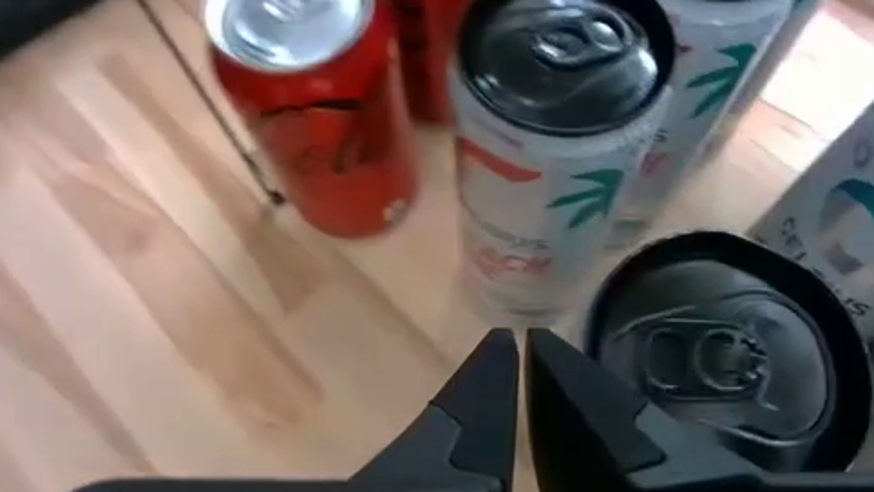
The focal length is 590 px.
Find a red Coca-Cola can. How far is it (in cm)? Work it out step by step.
Pixel: (299, 20)
Edge pixels: (237, 107), (399, 77)
Size in pixels = sqrt((399 - 237)^2 + (107 - 77)^2) = 165 px
True size: about 5.6 cm
Depth = focal length * true size / size in pixels = 590 * 5.6 / 165 = 20.0 cm
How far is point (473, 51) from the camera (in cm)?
14.1
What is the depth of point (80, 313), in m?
0.328
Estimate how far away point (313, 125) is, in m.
0.200
